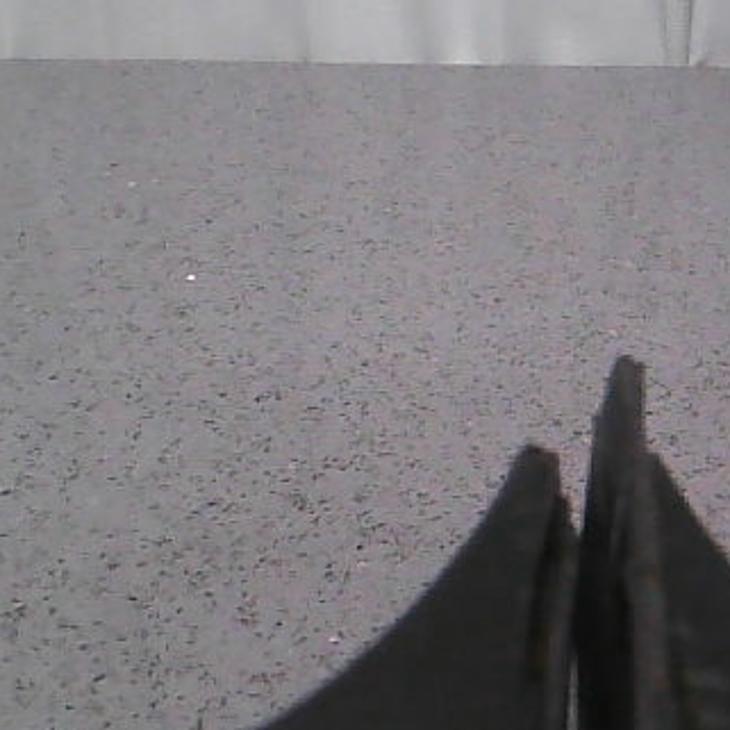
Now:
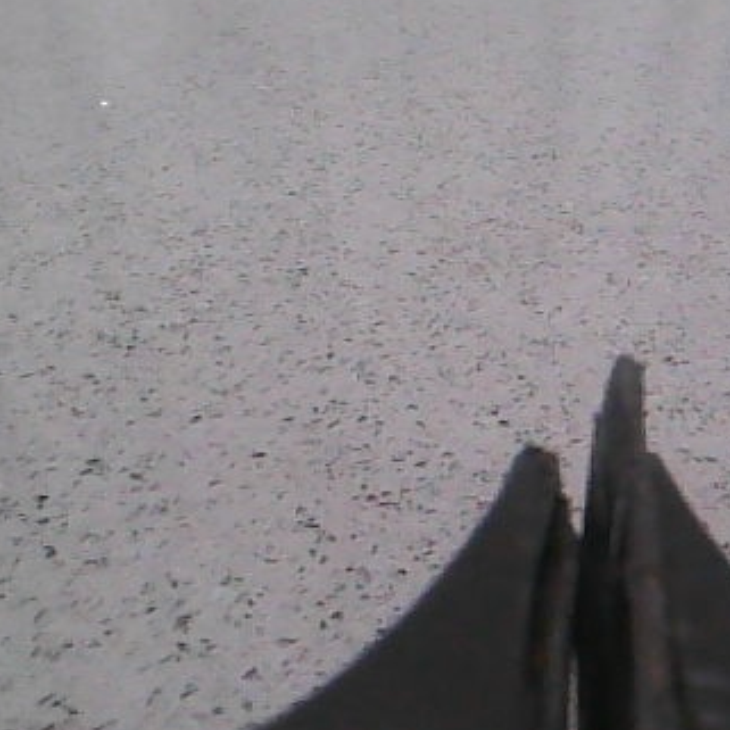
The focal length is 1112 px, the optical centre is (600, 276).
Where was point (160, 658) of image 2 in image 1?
out of view
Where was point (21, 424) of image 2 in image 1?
out of view
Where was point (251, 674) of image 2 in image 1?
out of view
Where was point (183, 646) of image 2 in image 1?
out of view
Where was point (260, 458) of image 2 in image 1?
out of view
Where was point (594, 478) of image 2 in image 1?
on the gripper
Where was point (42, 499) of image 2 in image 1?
out of view
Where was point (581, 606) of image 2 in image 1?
on the gripper
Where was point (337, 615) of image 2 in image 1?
out of view
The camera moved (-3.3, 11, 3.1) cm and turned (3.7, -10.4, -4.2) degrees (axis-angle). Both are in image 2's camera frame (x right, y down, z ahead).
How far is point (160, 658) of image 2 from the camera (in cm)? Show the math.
In image 1: out of view, so can't triangulate
Estimated depth ~ 19.2 cm
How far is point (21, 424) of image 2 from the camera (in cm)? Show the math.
In image 1: out of view, so can't triangulate
Estimated depth ~ 25.0 cm
